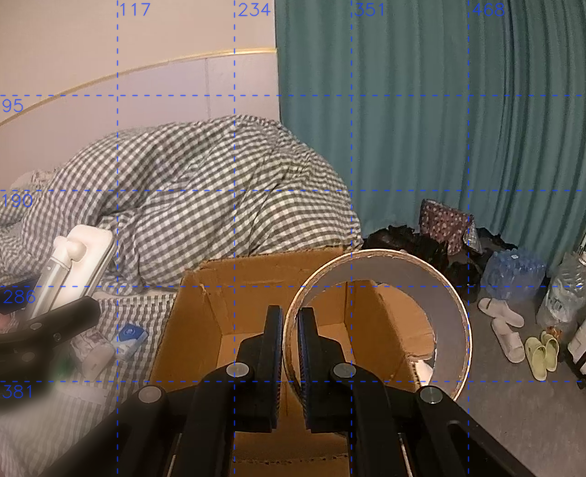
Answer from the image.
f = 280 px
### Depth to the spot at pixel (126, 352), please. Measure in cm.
The spot at pixel (126, 352) sits about 40.1 cm away.

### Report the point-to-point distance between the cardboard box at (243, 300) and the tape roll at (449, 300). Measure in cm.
Roughly 34.1 cm.

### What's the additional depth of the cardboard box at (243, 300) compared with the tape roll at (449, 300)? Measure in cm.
Estimated 29.7 cm.

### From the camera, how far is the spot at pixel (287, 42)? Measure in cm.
Close to 113.7 cm.

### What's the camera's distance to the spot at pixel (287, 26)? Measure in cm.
108.4 cm.

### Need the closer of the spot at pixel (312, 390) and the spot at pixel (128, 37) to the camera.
It looks like the spot at pixel (312, 390) is nearer.

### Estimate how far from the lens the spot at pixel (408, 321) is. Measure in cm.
I'd say 25.3 cm.

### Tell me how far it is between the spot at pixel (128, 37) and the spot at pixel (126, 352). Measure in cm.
I get 138.0 cm.

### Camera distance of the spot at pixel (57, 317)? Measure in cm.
Maybe 10.5 cm.

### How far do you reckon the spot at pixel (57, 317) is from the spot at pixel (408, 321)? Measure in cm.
28.1 cm or so.

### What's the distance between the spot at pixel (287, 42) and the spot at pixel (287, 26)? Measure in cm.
Close to 9.2 cm.

